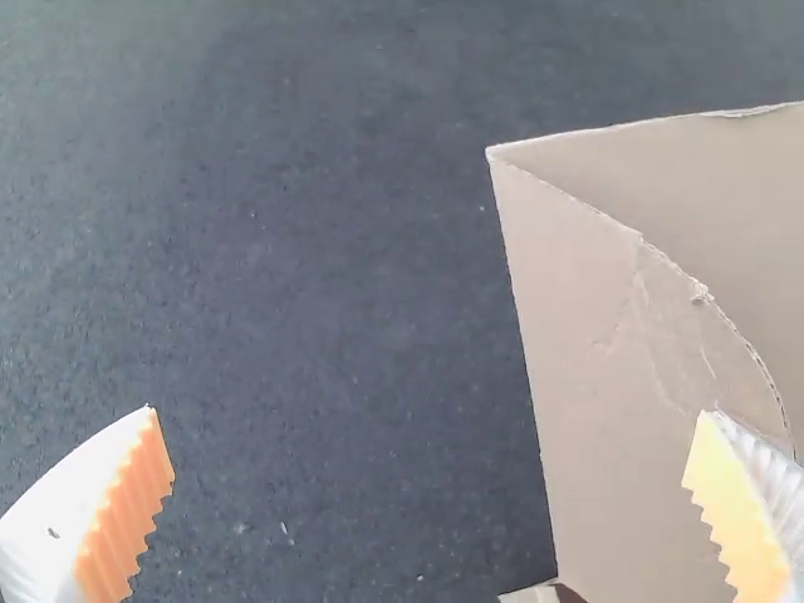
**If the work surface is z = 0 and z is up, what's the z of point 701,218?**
6 inches

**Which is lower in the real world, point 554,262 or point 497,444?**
point 497,444

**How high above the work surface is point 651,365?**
5 inches

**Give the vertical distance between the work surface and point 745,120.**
6 inches

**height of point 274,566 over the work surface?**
0 inches

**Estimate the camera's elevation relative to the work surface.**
12 inches

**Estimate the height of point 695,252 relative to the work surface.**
6 inches

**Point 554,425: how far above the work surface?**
4 inches

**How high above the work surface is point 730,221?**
6 inches

